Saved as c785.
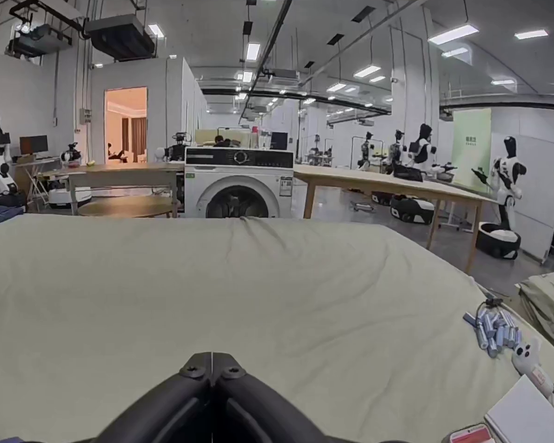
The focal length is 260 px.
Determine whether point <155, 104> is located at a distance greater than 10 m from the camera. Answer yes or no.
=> No
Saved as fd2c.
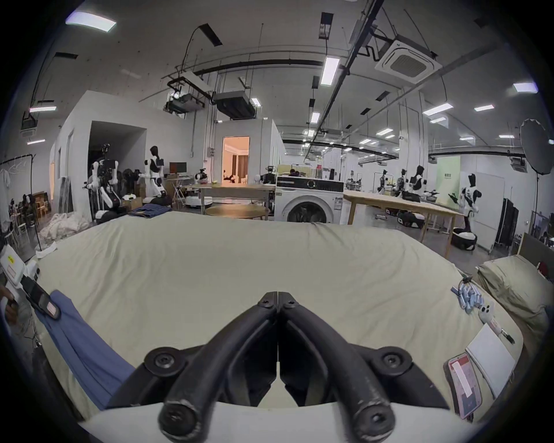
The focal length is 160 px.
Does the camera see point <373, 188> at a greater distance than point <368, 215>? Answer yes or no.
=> Yes
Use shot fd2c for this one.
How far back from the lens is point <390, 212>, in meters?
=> Approximately 4.3 m
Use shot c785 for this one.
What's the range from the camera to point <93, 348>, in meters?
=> Approximately 0.3 m
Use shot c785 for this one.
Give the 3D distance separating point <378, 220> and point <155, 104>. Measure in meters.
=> Approximately 5.3 m
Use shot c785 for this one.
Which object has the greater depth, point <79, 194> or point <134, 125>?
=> Point <134, 125>
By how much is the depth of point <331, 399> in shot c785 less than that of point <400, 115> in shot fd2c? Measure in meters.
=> 4.1 m
